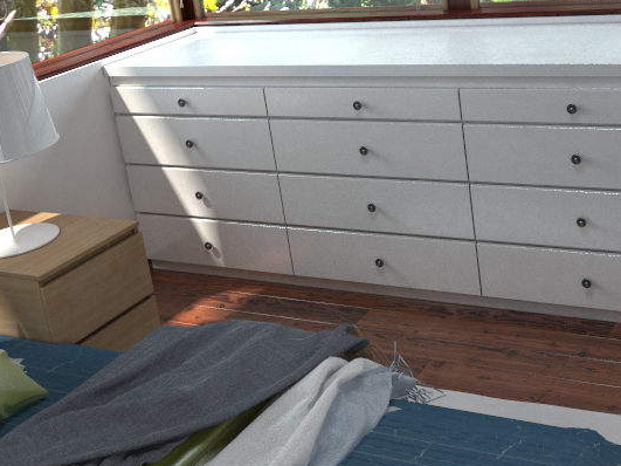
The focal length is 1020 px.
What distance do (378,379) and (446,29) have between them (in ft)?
5.56

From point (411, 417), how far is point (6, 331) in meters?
1.42

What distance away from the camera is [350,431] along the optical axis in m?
2.37

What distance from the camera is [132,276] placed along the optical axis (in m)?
3.40

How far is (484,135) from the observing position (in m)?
3.27

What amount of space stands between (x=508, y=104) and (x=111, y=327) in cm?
144

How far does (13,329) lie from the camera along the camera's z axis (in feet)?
10.7

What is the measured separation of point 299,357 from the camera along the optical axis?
2.57 m

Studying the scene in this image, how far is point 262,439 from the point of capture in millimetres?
2361

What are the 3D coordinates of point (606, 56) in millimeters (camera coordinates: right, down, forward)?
(906, -535, 3027)

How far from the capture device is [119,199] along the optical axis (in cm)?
423

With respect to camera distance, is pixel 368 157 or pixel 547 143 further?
pixel 368 157

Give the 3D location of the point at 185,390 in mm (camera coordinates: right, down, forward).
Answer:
(-282, 354, 2433)

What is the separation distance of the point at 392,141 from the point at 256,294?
89cm

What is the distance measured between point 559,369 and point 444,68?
1.01 metres

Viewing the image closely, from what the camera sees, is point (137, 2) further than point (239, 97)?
Yes

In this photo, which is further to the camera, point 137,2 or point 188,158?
point 137,2

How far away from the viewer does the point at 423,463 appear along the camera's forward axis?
2.28m

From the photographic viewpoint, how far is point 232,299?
3986mm

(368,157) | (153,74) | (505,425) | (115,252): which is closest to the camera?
(505,425)

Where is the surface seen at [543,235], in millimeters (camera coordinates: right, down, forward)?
(758, 11, 3301)

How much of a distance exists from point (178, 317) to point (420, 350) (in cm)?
100

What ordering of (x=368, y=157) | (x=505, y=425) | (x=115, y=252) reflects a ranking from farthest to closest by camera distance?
(x=368, y=157) > (x=115, y=252) > (x=505, y=425)
